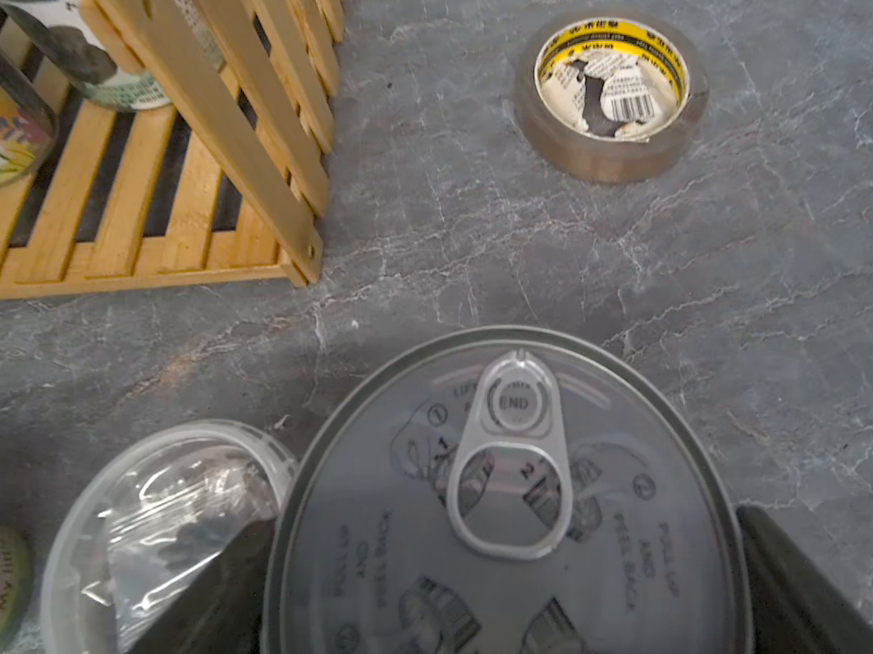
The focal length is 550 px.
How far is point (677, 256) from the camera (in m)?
0.263
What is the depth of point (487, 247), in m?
0.266
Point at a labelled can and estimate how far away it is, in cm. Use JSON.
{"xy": [509, 579], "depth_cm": 8.8}
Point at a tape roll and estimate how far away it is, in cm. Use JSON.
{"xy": [607, 74], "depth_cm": 29.8}
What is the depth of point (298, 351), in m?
0.245
